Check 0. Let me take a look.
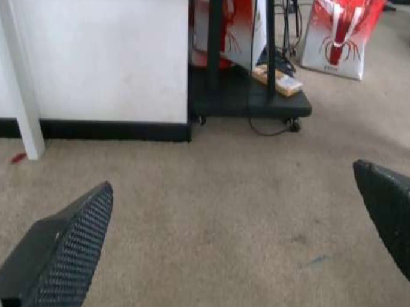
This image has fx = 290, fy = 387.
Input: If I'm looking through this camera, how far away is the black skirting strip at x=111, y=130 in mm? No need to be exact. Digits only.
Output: 877
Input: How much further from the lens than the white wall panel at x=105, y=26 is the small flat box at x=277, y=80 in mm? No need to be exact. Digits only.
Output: 276
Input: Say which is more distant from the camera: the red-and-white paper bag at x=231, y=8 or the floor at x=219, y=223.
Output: red-and-white paper bag
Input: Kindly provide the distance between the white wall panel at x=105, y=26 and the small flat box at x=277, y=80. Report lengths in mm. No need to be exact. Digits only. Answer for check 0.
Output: 591
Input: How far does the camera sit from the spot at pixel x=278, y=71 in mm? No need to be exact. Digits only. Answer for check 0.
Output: 1093
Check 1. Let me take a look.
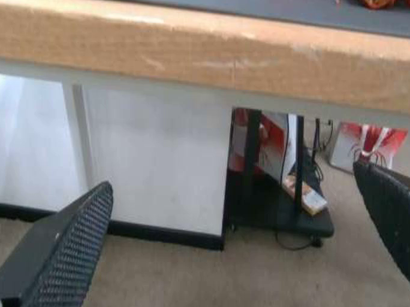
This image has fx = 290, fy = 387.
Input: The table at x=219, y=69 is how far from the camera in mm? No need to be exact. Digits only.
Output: 141
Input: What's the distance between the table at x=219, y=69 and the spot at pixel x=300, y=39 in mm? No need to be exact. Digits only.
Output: 39
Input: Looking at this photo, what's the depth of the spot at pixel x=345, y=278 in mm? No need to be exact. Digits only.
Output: 1006
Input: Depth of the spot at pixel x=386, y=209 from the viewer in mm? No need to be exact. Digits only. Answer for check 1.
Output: 97
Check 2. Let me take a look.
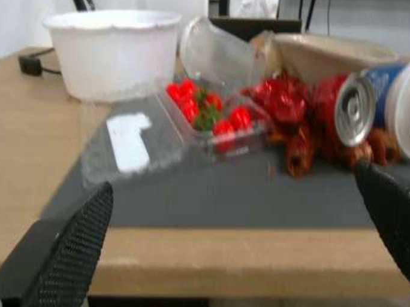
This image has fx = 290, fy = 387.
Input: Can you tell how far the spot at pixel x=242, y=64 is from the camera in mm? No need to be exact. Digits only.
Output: 477
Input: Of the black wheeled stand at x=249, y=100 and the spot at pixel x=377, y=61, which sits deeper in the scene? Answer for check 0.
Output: spot at pixel x=377, y=61
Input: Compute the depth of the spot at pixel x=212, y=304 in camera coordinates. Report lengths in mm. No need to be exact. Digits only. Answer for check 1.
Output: 892
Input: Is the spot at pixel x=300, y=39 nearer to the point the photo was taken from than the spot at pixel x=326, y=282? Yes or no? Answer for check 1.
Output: Yes
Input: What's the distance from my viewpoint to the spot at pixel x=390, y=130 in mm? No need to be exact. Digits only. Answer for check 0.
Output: 1065
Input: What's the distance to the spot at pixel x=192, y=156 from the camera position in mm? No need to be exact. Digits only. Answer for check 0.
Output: 865
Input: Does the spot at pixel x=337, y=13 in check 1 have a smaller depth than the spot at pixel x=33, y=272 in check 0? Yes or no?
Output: No
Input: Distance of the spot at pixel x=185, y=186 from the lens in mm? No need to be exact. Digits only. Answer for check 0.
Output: 771
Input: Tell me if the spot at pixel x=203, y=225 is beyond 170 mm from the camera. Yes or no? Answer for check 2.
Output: Yes
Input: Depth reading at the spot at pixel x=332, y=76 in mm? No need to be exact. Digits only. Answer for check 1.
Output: 136
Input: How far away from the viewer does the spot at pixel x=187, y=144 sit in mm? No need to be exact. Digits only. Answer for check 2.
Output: 287
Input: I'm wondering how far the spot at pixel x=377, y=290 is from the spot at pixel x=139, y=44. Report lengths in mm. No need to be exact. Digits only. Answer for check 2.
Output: 357
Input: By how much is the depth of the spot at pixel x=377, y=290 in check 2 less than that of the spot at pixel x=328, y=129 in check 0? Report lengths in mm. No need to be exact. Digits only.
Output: 831
